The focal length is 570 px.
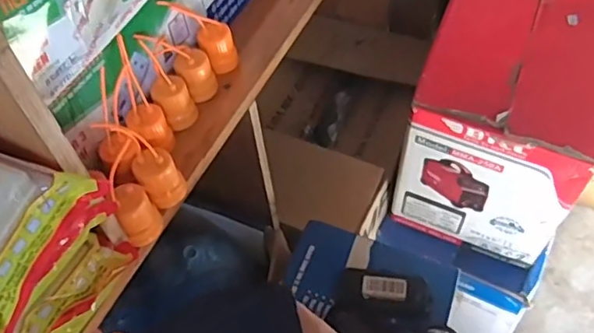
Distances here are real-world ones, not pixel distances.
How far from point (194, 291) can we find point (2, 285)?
42.6 centimetres

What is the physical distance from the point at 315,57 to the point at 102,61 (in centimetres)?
60.1

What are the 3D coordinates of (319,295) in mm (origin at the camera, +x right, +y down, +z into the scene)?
(27, 155, 684)

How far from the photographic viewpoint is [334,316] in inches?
25.59

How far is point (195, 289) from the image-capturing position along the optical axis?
0.78 m

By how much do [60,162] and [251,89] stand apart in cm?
29.0

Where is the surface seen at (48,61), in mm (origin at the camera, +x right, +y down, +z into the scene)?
(-182, -77, 419)

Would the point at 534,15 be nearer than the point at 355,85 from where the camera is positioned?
Yes

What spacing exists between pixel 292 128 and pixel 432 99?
0.36 m

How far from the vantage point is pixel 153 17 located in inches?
22.45

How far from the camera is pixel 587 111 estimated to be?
69.7cm

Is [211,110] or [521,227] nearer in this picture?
[211,110]

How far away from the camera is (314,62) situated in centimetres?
107.1

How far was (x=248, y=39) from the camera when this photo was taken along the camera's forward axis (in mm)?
698

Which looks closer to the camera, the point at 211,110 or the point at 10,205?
the point at 10,205

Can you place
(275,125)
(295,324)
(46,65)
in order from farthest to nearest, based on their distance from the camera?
1. (275,125)
2. (46,65)
3. (295,324)

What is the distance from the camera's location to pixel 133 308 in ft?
2.32

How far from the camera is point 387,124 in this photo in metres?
1.00

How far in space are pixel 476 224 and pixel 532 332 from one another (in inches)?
16.23

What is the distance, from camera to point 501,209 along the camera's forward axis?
79.1 cm

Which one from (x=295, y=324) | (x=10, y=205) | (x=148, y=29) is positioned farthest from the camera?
(x=148, y=29)

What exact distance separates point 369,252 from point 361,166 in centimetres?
22.8

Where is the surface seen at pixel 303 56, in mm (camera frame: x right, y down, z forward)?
(13, -208, 1077)
